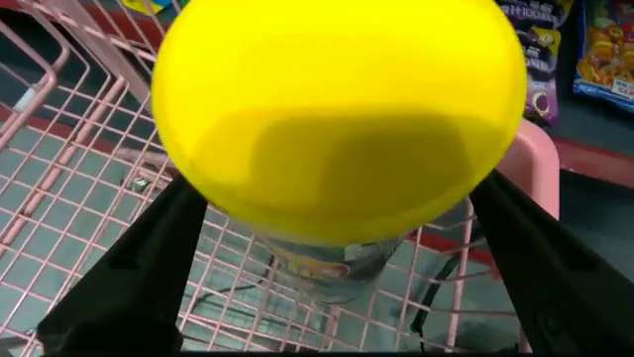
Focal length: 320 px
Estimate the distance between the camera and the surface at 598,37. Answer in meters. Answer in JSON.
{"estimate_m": 0.439}

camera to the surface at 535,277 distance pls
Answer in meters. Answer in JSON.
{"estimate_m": 0.084}

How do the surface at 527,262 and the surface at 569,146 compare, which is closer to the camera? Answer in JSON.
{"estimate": "surface at 527,262"}

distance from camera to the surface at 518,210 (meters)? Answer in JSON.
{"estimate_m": 0.093}

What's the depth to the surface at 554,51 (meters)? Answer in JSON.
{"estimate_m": 0.443}

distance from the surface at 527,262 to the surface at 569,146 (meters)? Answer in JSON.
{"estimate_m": 0.420}

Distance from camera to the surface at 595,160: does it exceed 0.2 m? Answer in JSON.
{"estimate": true}

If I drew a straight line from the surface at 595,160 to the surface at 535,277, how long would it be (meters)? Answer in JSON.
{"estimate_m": 0.451}

